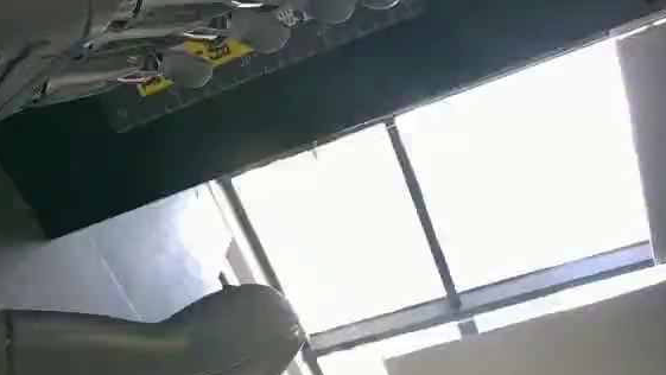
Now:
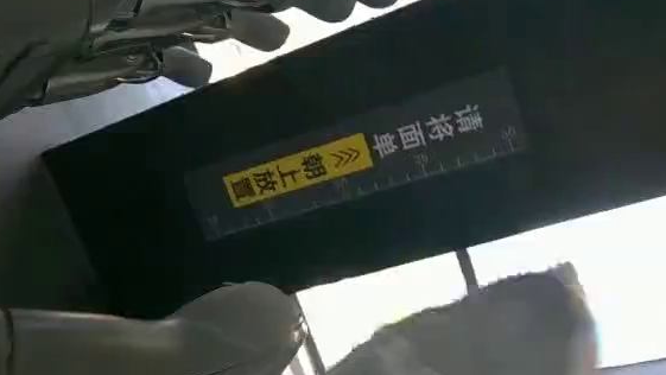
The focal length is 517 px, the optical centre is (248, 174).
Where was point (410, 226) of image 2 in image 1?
[316, 100]
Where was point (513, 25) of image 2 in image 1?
out of view
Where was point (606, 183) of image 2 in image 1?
[498, 41]
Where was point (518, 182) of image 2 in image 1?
[416, 46]
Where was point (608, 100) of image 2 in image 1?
out of view
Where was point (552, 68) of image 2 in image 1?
out of view
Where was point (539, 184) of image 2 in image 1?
[436, 47]
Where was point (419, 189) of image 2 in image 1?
[322, 61]
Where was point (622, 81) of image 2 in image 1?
out of view
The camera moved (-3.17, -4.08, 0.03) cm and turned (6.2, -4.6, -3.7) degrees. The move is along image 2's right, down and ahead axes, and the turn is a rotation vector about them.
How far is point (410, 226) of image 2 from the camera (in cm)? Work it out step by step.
Same point in image 1: (316, 100)
Lens distortion: small
Corrected for the turn = (316, 100) rotated by (-6.2, 4.6, 3.7) degrees = (361, 162)
Disparity in y = 162 − 226 = -64 px
Pixels from centre = 162 − 174 = -12 px
Depth = (focal length × move down − pixels from centre × move ahead) ÷ disparity = (517 × (-4.08) − (-12) × 0.03) ÷ (-64) = (-2109.36 − (-0.36)) ÷ (-64) = -2109 ÷ (-64) = 33.0 cm
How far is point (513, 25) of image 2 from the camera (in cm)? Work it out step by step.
Same point in image 1: out of view, so can't triangulate
Estimated depth ≈ 28.5 cm
